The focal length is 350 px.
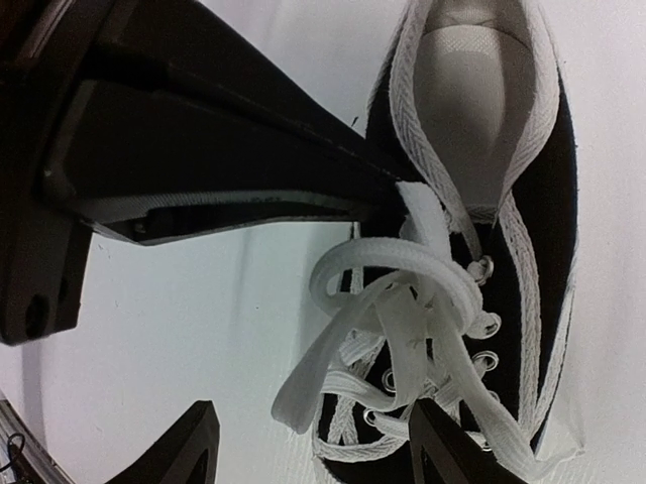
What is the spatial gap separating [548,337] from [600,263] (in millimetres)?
75

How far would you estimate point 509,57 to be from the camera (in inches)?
4.27

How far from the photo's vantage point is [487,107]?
11.5cm

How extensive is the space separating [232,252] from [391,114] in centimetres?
12.7

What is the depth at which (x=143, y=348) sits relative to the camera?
0.217m

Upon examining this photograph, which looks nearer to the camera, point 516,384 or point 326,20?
point 516,384

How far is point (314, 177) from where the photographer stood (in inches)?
2.71

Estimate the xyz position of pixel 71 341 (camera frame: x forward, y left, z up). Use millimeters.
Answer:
(260, 229, -92)

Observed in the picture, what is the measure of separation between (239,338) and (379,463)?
0.105m

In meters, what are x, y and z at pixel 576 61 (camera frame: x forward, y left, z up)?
(0.128, -0.136, 0.095)

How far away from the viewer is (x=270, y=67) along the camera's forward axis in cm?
6.2

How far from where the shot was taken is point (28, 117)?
39mm

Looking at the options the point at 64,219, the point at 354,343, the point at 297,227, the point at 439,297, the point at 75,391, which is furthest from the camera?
the point at 75,391

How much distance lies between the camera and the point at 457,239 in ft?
0.297

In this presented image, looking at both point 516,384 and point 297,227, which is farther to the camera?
point 297,227

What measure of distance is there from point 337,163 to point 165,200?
0.036 meters

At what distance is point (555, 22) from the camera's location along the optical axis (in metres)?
0.133

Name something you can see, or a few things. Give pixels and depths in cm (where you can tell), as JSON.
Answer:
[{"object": "laces", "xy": [404, 303]}, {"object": "metal eyelets", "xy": [492, 325], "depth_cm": 8.2}]
